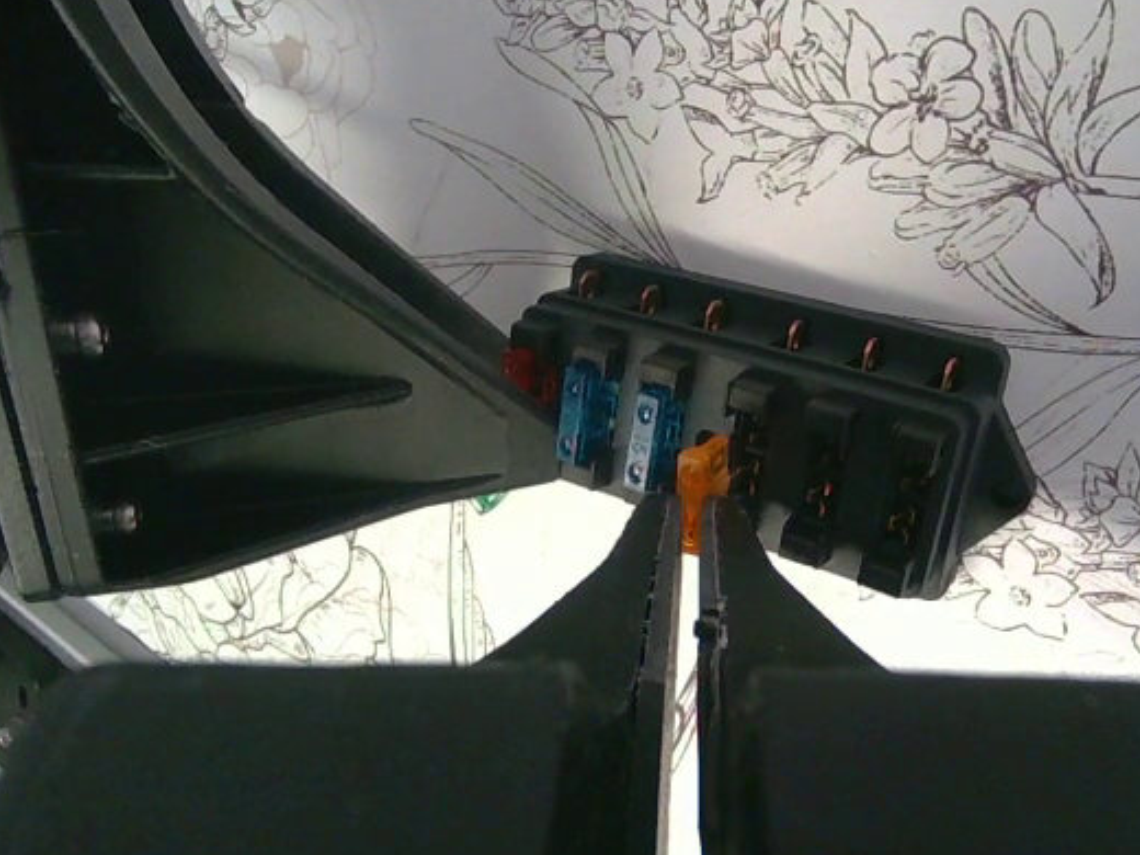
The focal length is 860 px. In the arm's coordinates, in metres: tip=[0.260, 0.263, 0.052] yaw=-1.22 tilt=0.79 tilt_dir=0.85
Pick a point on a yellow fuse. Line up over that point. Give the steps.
Yellow fuse: at (704, 474)
Where the gripper would land: (766, 457)
Gap right in the image: about 0.007 m (as if seen from straight overhead; perspective puts the point's pixel left of the landing spot)
Gap up in the image: about 0.008 m
Image right, in the arm's axes = (cos(yaw), sin(yaw)) = (cos(-1.22), sin(-1.22)) = (0.344, -0.939)
Image up, in the arm's axes = (-sin(yaw), cos(yaw)) = (0.939, 0.344)
Move = gap right * image right + gap up * image up = 0.007 * (0.344, -0.939) + 0.008 * (0.939, 0.344) = (0.010, -0.004) m
New position = tip + move = (0.260, 0.263) + (0.010, -0.004) = (0.270, 0.259) m
Distance to move = sqrt(0.010^2 + (-0.004)^2) = 0.011 m
Lined up before the move (within 0.02 m)? 0.011 < 0.02, so yes
